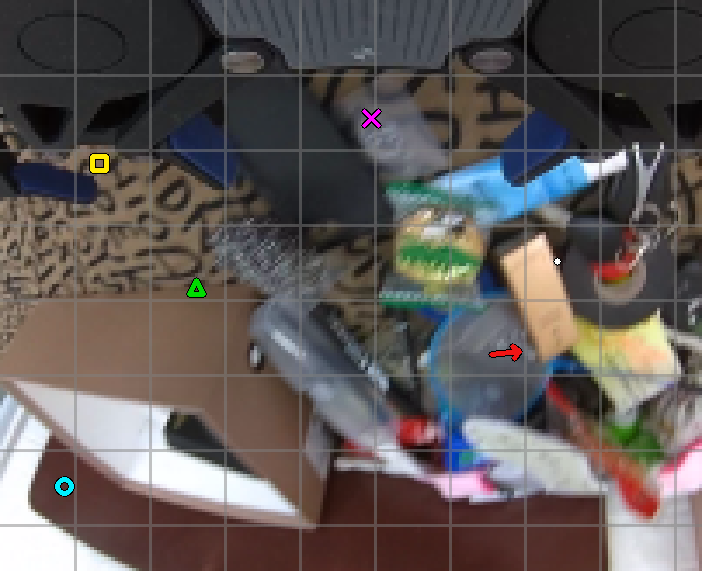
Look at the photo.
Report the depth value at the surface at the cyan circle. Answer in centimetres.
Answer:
approx. 52.5 centimeters
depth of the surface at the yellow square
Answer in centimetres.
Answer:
approx. 26.3 centimeters
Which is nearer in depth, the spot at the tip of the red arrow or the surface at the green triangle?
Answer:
the spot at the tip of the red arrow
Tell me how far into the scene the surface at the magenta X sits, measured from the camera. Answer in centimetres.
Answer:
approx. 21.3 centimeters
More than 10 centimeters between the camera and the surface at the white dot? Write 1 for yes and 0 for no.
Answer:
1
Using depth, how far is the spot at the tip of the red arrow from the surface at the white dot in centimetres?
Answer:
approx. 6.9 centimeters
